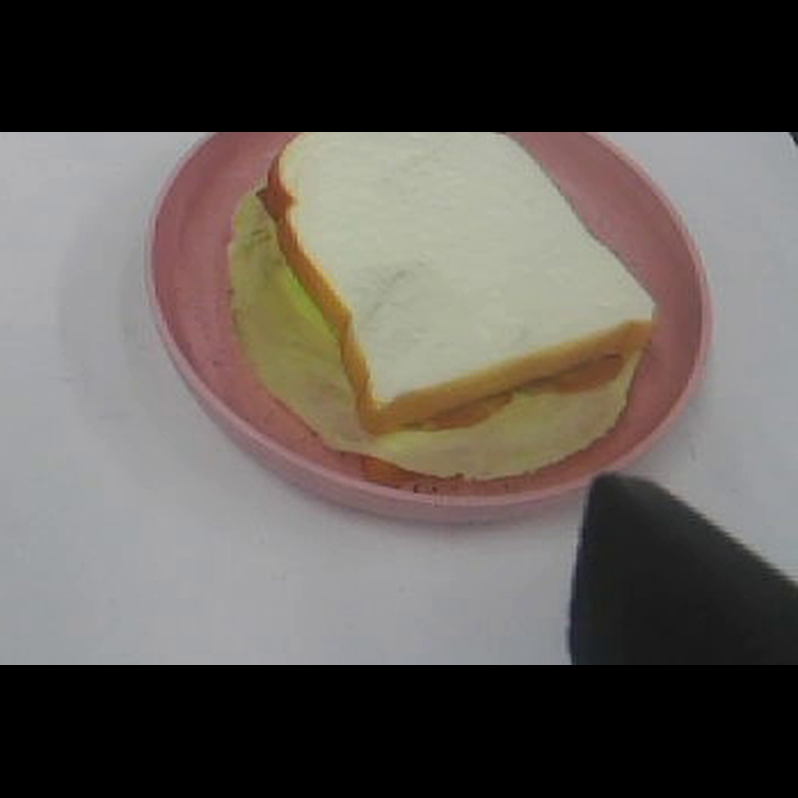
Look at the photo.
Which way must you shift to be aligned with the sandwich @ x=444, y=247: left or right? right
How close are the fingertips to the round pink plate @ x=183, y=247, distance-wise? 327 mm
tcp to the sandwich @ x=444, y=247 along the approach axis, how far 282 mm
